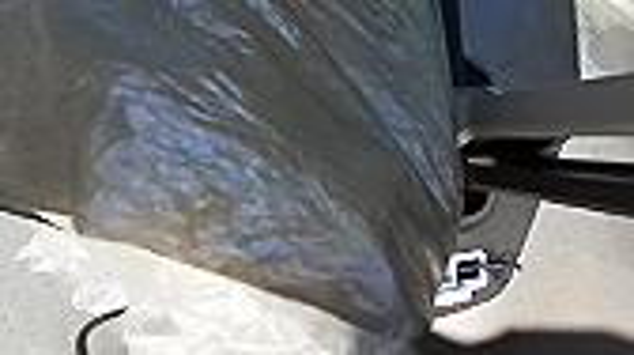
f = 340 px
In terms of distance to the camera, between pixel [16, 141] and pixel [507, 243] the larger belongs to pixel [507, 243].
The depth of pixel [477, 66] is 488 millimetres.
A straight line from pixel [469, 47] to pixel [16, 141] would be 515 millimetres long.
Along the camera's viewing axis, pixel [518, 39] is 511 millimetres out.
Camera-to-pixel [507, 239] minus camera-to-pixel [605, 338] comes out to 403 millimetres.
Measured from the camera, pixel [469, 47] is 486 millimetres away.
